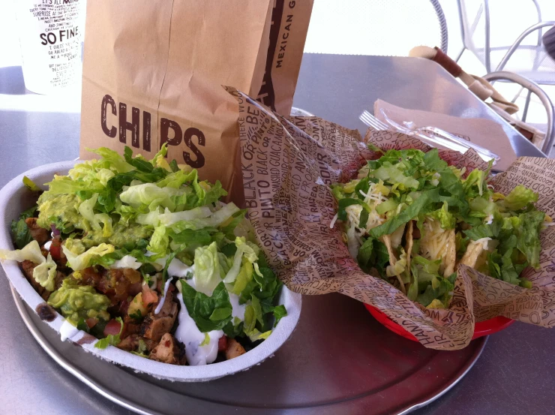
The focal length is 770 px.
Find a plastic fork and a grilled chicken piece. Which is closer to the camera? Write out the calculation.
Plastic fork: pixel (427, 134), depth ≈ 84.0 cm
Grilled chicken piece: pixel (160, 320), depth ≈ 54.4 cm
Comparison: 54.4 < 84.0
Closer to the camera: grilled chicken piece
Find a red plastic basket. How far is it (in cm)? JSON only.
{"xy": [478, 326], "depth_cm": 59.4}
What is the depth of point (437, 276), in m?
0.616
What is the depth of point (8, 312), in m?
0.595
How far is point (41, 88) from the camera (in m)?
0.886
